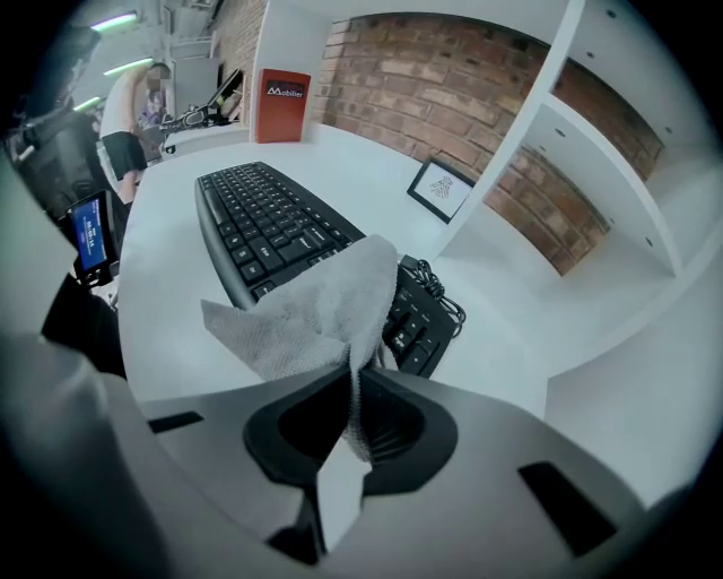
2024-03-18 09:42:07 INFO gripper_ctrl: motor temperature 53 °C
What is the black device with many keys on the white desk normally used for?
Typing on a computer
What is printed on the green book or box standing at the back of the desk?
It's red or orange, not green, and reads "Mobilier"
Camera distance of the keyboard at column 272, row 219?
Roughly 7.1 in.
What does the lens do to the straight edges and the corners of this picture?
The wide-angle fisheye lens bends straight edges and leaves the corners dark.
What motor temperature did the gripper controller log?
The gripper controller logged a motor temperature of 53 °C.
